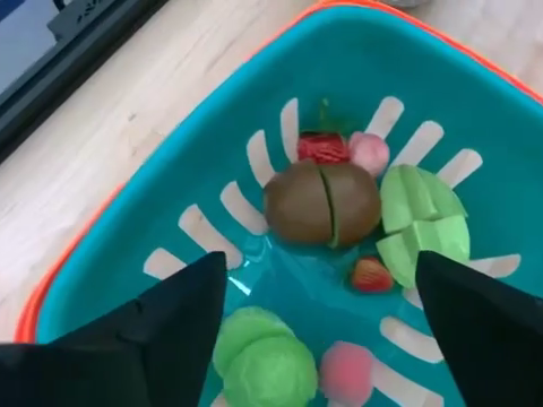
Q1. Is it point x=412, y=284 or point x=103, y=343 that's closer to the camera?
A1. Point x=103, y=343

Q2. Range to point x=80, y=49? [centimeters]
A2. Approx. 26.0 cm

Q3. Which one is deeper in the image, point x=164, y=234 or point x=537, y=389?
A3. Point x=164, y=234

